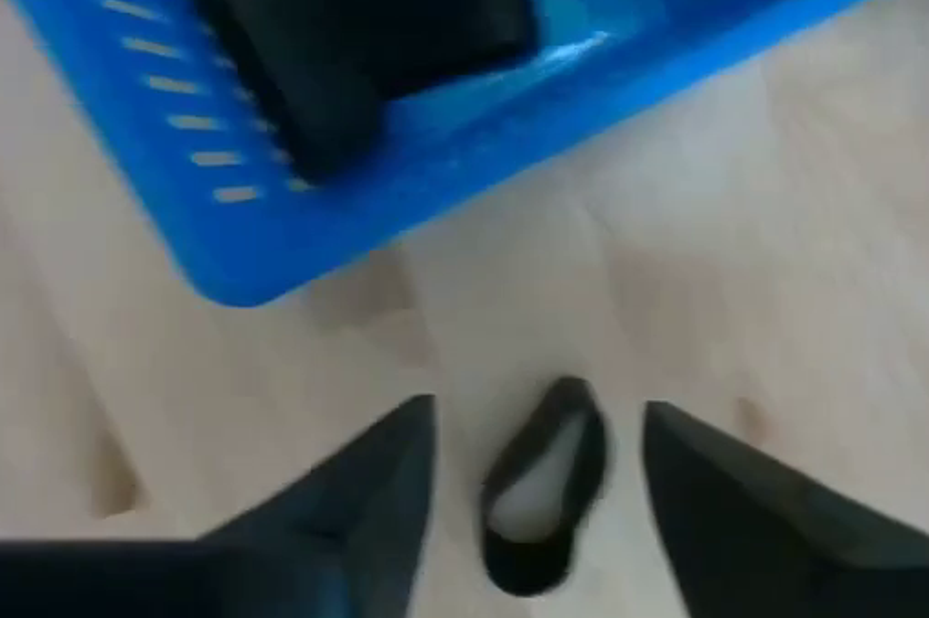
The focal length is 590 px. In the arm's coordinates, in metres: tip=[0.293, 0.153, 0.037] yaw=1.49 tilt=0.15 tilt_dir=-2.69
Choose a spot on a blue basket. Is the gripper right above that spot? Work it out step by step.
Blue basket: at (260, 233)
Where the gripper would land: (541, 349)
Error right in the picture ≈ -0.052 m
Error up in the picture ≈ 0.033 m
Picture right, in the arm's axes = (cos(yaw), sin(yaw)) = (cos(1.49), sin(1.49)) = (0.081, 0.997)
Picture up, in the arm's axes = (-sin(yaw), cos(yaw)) = (-0.997, 0.081)
Move = error right · picture right + error up · picture up = -0.052 · (0.081, 0.997) + 0.033 · (-0.997, 0.081) = (-0.037, -0.049) m
Goal = tip + move = (0.293, 0.153) + (-0.037, -0.049) = (0.256, 0.104) m
Length of the move = √((-0.037)² + (-0.049)²) = 0.061 m
Lined up (within 0.02 m)? 0.061 ≥ 0.02, so no
